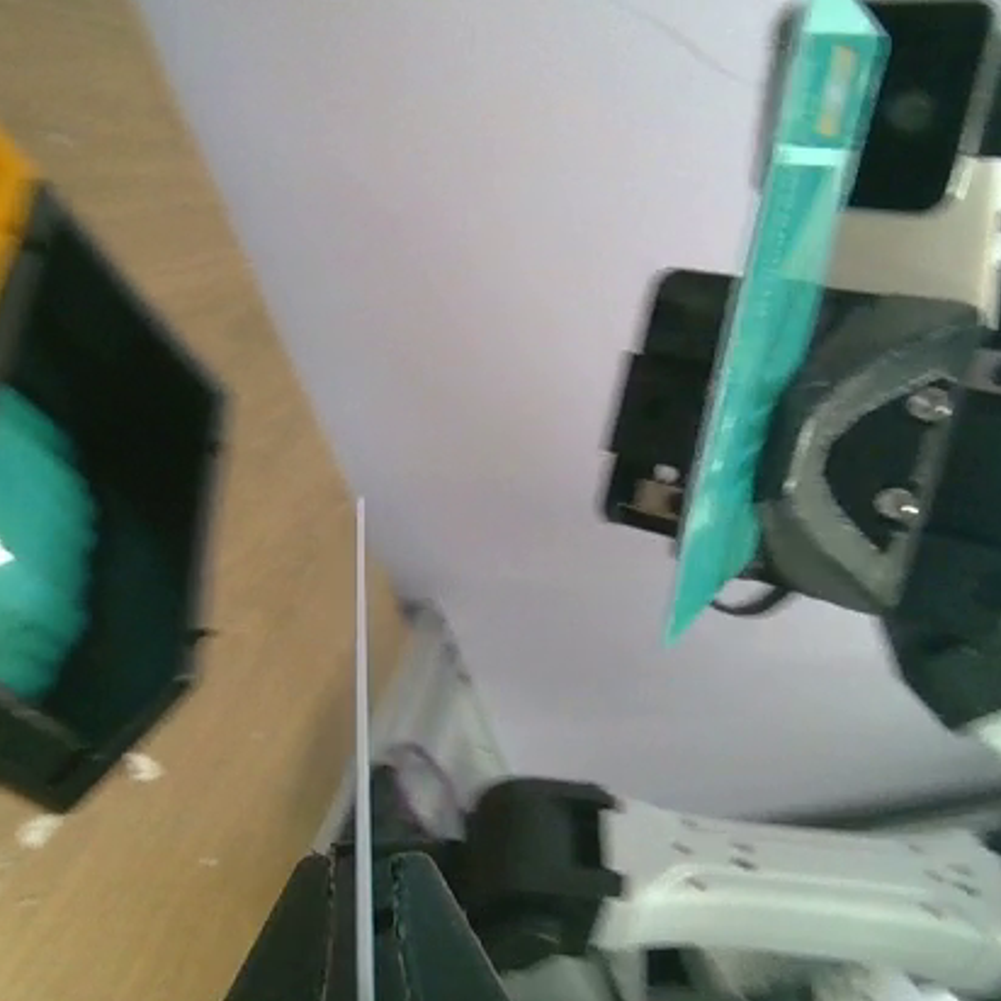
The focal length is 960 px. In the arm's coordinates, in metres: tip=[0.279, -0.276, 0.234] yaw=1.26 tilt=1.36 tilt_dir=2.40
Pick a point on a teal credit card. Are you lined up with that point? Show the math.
Teal credit card: at (837, 61)
Where the gripper would land, going straight down: left of the image
Offset right in the image ≈ -0.006 m (measured in the arm's xy plane; from this camera angle, the point appears right of the landing spot)
Offset up in the image ≈ 0.095 m
Image right, in the arm's axes = (cos(yaw), sin(yaw)) = (cos(1.26), sin(1.26)) = (0.306, 0.952)
Image up, in the arm's axes = (-sin(yaw), cos(yaw)) = (-0.952, 0.306)
Move = offset right × image right + offset up × image up = -0.006 × (0.306, 0.952) + 0.095 × (-0.952, 0.306) = (-0.092, 0.023) m
New position = tip + move = (0.279, -0.276) + (-0.092, 0.023) = (0.187, -0.253) m
Length of the move = √((-0.092)² + 0.023²) = 0.095 m
Lined up (within 0.02 m)? 0.095 ≥ 0.02, so no
